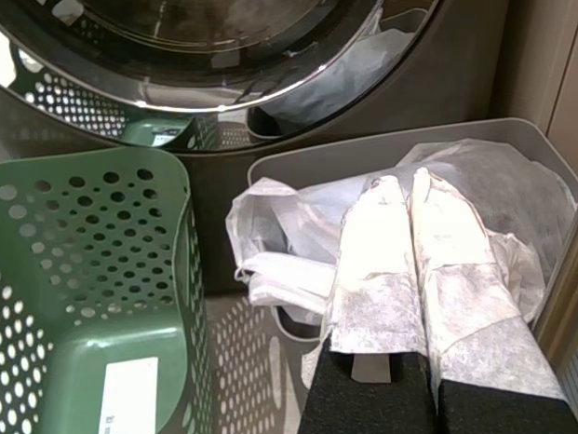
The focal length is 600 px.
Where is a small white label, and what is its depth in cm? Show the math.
Location: (129, 376)
Edges: (101, 411), (156, 413)
Apparent span = √((156 - 101)² + (413 - 411)²) = 55 px
Actual span ≈ 7.4 cm
Distance = focal length · actual span / apparent span = 600 · 7.4 / 55 = 80.7 cm
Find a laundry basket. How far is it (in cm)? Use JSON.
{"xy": [43, 367], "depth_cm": 79.5}
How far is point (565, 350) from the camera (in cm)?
49.1
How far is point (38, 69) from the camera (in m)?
0.605
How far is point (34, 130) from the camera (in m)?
0.671
